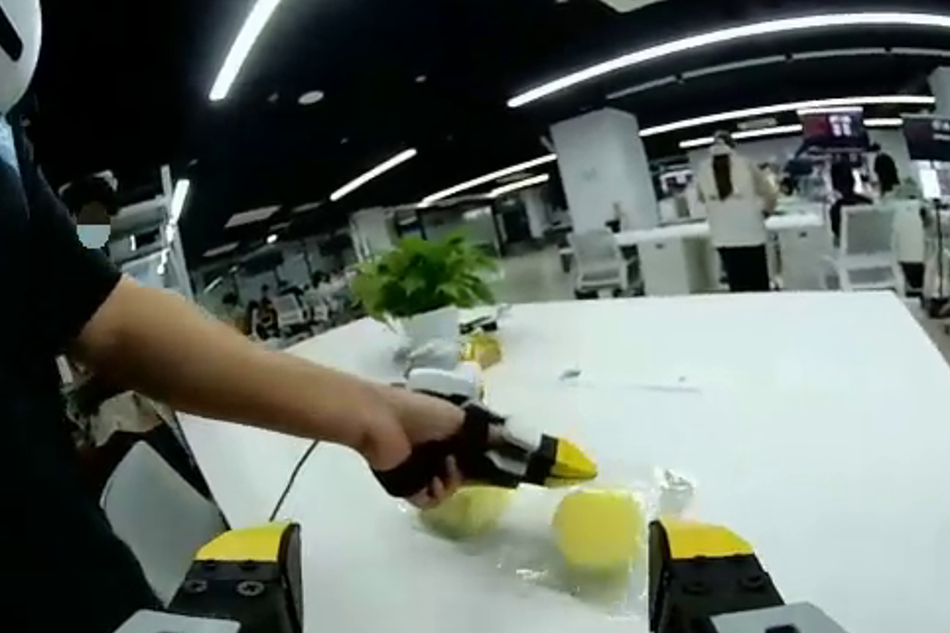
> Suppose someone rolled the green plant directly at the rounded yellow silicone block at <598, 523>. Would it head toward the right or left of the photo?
right
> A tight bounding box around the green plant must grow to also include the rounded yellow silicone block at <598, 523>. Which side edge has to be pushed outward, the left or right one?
right
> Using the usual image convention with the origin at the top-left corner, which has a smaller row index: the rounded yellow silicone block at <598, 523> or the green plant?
the green plant
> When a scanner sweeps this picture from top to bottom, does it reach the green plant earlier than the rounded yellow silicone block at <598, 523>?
yes
